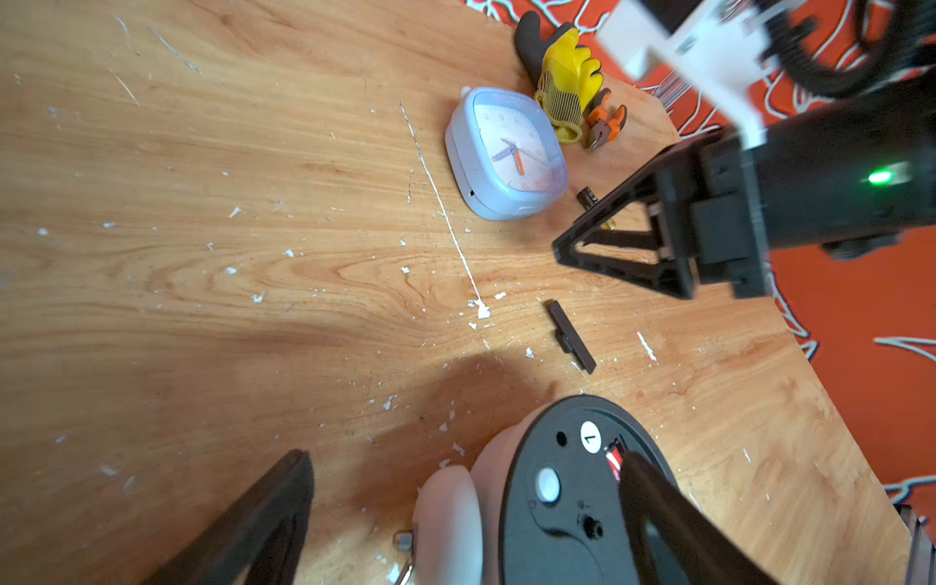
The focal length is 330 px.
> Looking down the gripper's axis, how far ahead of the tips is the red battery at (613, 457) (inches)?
~1.8 in
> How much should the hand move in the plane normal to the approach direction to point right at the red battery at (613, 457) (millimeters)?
69 mm to the right, then 57 mm down
